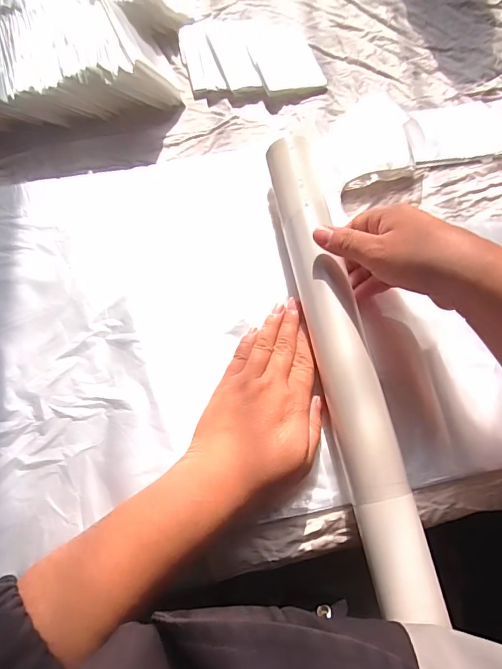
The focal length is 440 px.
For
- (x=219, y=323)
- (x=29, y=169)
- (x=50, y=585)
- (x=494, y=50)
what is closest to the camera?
(x=50, y=585)

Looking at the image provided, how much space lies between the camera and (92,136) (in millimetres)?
413

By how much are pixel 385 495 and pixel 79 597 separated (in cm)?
18.5

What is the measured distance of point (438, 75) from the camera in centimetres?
44.6

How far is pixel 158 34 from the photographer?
448 millimetres

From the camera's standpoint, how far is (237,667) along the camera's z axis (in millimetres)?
147

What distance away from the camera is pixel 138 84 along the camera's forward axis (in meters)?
0.39

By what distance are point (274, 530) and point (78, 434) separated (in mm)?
155

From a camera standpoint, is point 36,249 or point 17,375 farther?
point 36,249

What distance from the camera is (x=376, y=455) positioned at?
0.29 metres

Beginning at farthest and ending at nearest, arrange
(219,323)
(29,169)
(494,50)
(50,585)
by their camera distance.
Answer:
(494,50) → (29,169) → (219,323) → (50,585)

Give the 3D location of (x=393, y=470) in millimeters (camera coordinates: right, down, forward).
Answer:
(92, 88, 284)

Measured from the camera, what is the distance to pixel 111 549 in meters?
0.23

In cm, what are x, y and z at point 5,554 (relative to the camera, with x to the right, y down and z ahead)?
(-16.0, 14.4, 28.6)

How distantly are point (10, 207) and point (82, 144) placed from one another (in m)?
0.09

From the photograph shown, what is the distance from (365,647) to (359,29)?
0.54 m

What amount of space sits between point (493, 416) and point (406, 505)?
0.352ft

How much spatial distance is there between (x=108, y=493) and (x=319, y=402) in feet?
0.53

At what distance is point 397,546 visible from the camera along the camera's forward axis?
0.889ft

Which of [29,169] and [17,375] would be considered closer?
[17,375]

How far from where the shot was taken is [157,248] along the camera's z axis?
0.38m

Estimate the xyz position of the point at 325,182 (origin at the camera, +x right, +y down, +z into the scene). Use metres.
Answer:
(0.065, -0.133, 0.383)

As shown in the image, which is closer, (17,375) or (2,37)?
(17,375)
